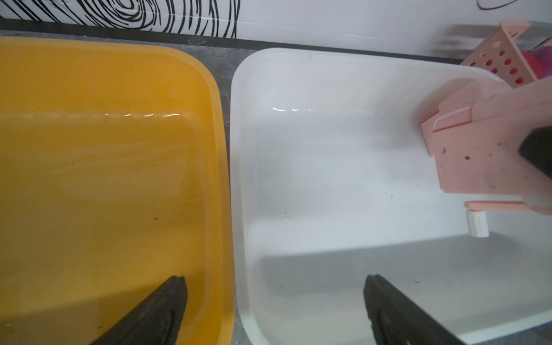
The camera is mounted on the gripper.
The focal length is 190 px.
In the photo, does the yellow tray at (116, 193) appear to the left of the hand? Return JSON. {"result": true}
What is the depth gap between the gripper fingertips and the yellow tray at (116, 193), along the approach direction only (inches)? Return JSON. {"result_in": 3.9}
